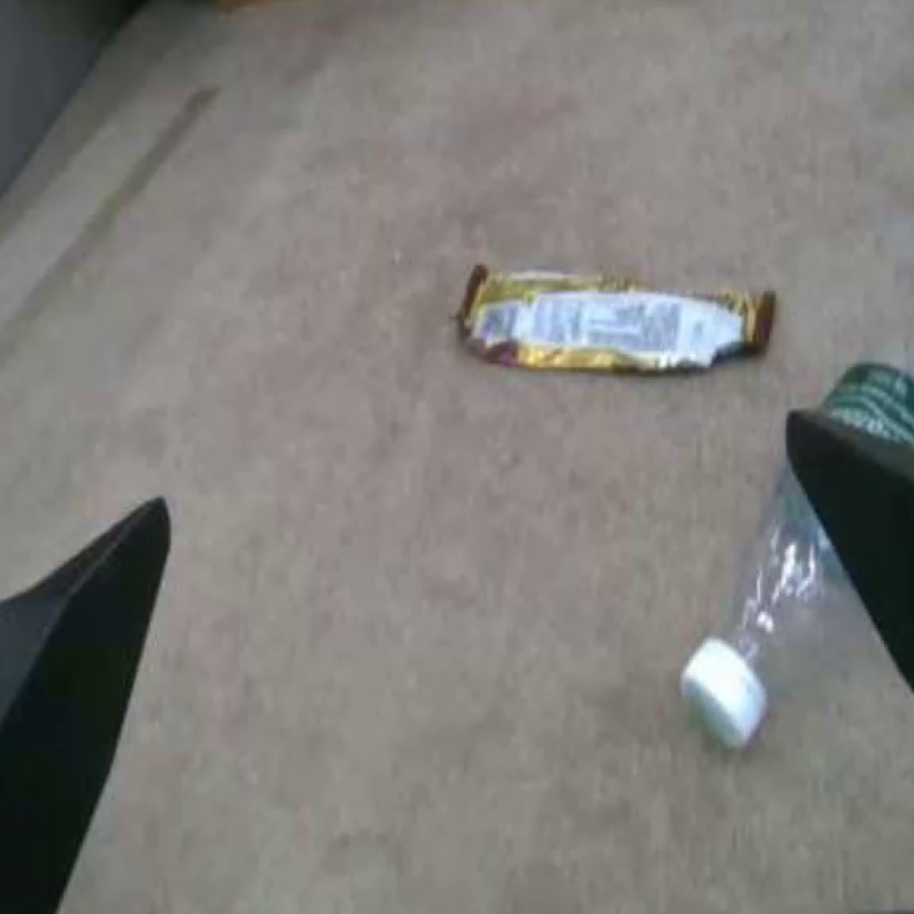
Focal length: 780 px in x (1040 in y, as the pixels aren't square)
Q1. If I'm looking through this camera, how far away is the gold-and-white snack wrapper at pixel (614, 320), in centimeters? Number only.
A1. 49.0

